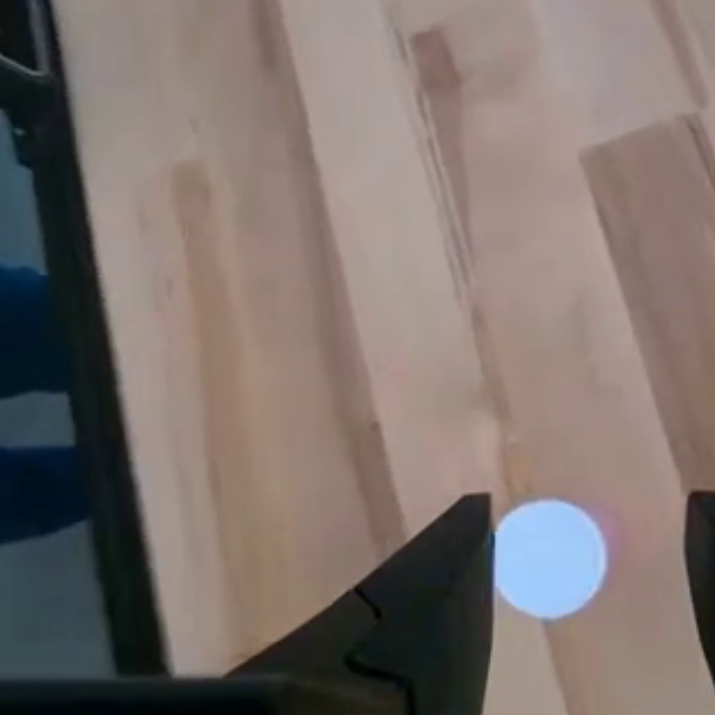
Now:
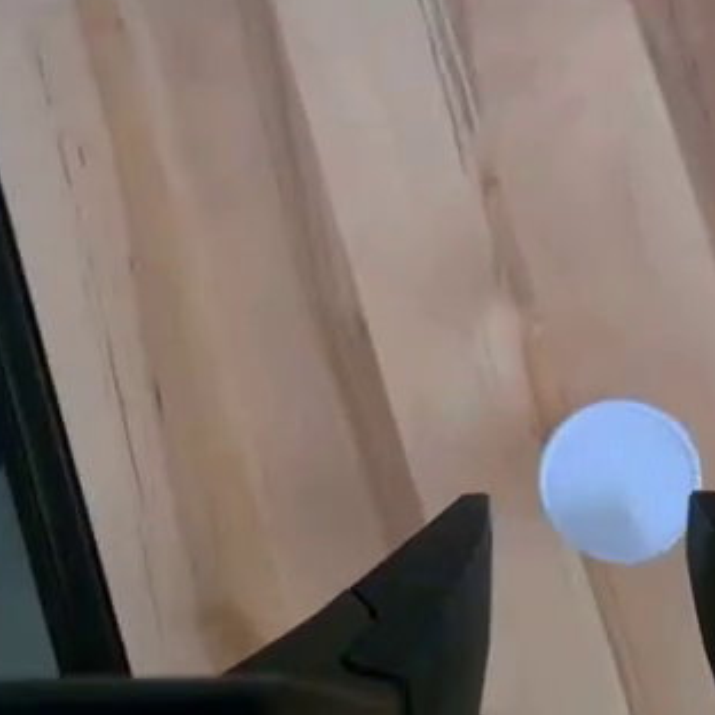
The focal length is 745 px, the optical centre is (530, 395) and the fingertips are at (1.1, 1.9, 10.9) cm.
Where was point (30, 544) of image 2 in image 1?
[108, 593]
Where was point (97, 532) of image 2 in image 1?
[158, 583]
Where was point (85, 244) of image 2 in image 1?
[165, 353]
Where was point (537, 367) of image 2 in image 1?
[511, 469]
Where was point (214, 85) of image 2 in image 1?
[273, 238]
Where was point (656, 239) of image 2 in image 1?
[605, 371]
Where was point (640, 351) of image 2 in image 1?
[591, 459]
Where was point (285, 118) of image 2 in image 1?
[325, 266]
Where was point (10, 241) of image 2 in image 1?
[107, 347]
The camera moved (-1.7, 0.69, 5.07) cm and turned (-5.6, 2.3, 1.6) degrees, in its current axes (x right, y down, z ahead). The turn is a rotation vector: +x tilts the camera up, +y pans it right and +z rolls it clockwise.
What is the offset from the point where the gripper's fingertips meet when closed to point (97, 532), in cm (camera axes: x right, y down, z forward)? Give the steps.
Match in image 1: (158, 583)
Lens distortion: small
Corrected for the turn = (158, 583) rotated by (5.6, -2.3, -1.6) degrees = (132, 521)
Shift in x = 132 - 97 = 35 px
Pixels from centre = 132 - 530 = -398 px
Depth = (focal length × move right - pixels from centre × move ahead) / shift = (745 × (-1.7) - (-398) × 5.07) / 35 = (-1266.5 - (-2017.86)) / 35 = 751.36 / 35 = 21.5 cm
Right of the camera ≈ -12.7 cm
Down from the camera ≈ 4.0 cm
From the fingertips = (right, down, depth) - fingertips = (-12.7, 4.0, 21.5) - (1.1, 1.9, 10.9) = (-13.8, 2.1, 10.6) cm
Between the fingers? no
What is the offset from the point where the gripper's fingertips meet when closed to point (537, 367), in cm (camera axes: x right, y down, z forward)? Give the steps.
Match in image 1: (511, 469)
Lens distortion: small
Corrected for the turn = (511, 469) rotated by (5.6, -2.3, -1.6) degrees = (482, 397)
Shift in x = 482 - 537 = -55 px
Pixels from centre = 482 - 530 = -48 px
Depth = (focal length × move right - pixels from centre × move ahead) / shift = (745 × (-1.7) - (-48) × 5.07) / (-55) = (-1266.5 - (-243.36)) / (-55) = -1023.14 / (-55) = 18.6 cm
Right of the camera = (x - centre x) × depth / focal length = (537 - 530) × 18.6 / 745 = 0.2 cm
Down from the camera = (y - centre y) × depth / focal length = (367 - 395) × 18.6 / 745 = -0.7 cm
From the fingertips = (right, down, depth) - fingertips = (0.2, -0.7, 18.6) - (1.1, 1.9, 10.9) = (-0.9, -2.6, 7.7) cm
Between the fingers? no
